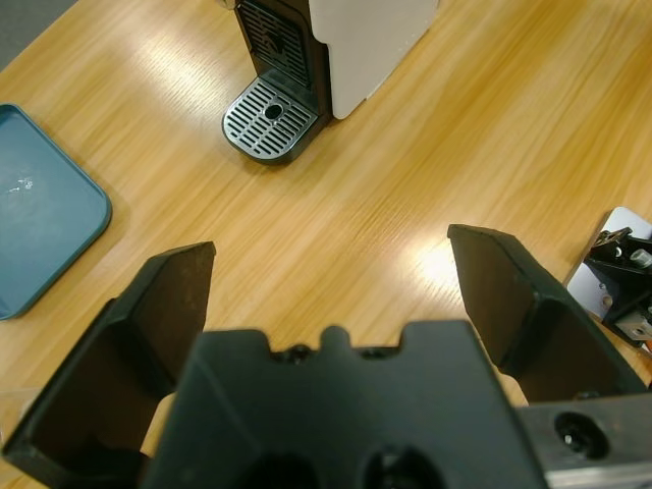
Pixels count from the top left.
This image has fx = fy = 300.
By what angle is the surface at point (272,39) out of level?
89°
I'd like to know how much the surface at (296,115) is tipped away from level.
2°
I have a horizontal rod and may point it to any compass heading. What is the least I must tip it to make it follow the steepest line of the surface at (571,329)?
81°
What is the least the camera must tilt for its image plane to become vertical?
73°
